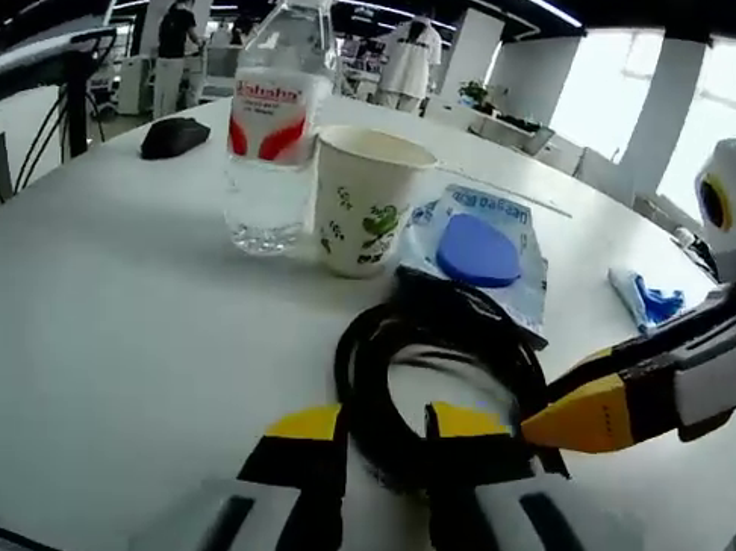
### camera-to-surface at (262, 241) minus camera-to-surface at (138, 427)? Report lengths in cm.
9.9 cm

### The surface at (515, 24) vs the surface at (579, 44): is the first one nearer the camera? Reply YES or NO.
NO

### The surface at (176, 485) is how far from the camera? Report lengths in cm.
8.3 cm

### How much distance separates the camera from the surface at (153, 170)? Report lengths in cm.
25.9 cm

### Looking at this photo, what's the depth of the surface at (285, 303)? Report lengths in cm.
17.3 cm

### How far apart, point to point, are the surface at (176, 485) and the surface at (579, 44)? Report lengths in cm.
543.6 cm

### What is the true 3D distance from the surface at (138, 427) to the surface at (262, 241)? Report lengths in cm.
13.2 cm

